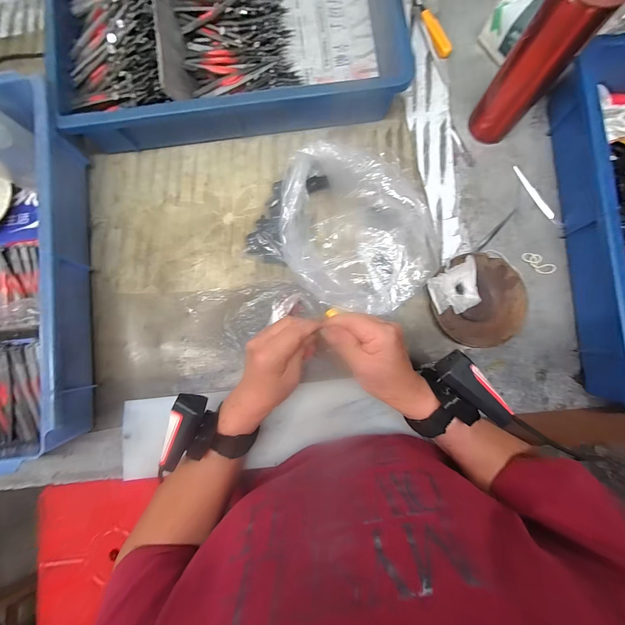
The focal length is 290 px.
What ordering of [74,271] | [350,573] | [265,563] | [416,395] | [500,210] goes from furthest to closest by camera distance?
[500,210] → [74,271] → [416,395] → [265,563] → [350,573]

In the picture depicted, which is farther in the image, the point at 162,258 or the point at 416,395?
the point at 162,258

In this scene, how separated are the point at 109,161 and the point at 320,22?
362 millimetres

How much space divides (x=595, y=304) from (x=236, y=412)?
16.30 inches

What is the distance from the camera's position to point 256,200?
1.319 feet

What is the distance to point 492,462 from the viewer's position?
27.4cm

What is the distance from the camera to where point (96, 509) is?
21.00 inches

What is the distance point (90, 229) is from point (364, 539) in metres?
0.475

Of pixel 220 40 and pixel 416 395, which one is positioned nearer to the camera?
pixel 416 395

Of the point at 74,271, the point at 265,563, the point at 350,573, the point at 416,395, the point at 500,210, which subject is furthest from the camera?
the point at 500,210

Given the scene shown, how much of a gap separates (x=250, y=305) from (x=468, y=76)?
1.478ft

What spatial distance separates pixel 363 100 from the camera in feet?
1.278

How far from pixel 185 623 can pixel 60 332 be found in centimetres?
29.5

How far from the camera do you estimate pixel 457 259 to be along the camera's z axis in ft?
1.217

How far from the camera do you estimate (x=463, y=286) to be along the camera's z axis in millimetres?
371

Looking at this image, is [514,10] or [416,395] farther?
[514,10]

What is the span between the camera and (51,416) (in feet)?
0.960

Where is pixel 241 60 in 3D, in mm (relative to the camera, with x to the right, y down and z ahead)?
(-89, -313, 361)

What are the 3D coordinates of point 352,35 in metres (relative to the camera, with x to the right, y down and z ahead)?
(0.057, -0.398, 0.416)

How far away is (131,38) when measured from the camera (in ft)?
1.111

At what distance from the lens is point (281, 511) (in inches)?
9.55

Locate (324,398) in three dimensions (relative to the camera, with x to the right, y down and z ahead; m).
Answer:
(0.016, 0.110, 0.372)

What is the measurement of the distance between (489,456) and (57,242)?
499mm
